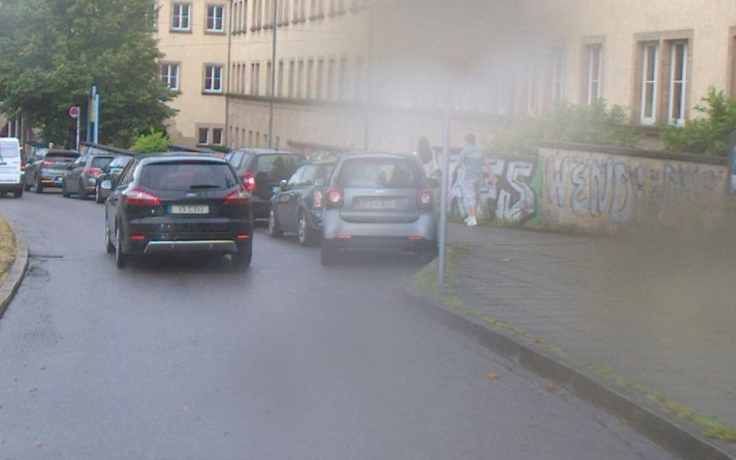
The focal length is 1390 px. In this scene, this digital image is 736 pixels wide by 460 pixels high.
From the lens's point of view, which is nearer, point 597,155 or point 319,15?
point 597,155

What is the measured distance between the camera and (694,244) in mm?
12516

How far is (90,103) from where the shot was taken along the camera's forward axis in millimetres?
65524

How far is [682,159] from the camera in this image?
2258cm

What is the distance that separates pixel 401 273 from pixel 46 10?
5032 cm

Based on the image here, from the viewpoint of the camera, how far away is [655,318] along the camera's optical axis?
37.1 feet

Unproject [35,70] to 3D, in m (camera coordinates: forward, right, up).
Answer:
(62.91, -15.29, 6.99)

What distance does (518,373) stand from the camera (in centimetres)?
962

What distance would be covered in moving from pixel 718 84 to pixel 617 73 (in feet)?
16.3

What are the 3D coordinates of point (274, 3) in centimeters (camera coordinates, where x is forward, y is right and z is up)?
(7812, -530, 1224)

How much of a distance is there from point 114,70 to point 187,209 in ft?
159

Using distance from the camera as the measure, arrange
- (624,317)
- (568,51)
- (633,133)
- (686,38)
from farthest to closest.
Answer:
(568,51) > (686,38) > (633,133) > (624,317)

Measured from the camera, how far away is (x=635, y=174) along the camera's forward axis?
77.8ft

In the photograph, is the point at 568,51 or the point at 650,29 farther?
the point at 568,51

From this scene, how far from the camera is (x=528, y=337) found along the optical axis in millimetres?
10431

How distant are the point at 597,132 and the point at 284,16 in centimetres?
4815

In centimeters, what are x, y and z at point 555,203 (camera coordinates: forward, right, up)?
(2598, 347, 47)

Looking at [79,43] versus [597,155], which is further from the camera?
[79,43]

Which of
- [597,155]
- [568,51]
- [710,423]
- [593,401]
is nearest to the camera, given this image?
[710,423]

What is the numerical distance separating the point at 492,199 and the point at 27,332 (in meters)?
17.1

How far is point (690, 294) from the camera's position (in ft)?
38.8

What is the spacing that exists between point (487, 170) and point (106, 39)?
139ft

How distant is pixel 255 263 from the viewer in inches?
716
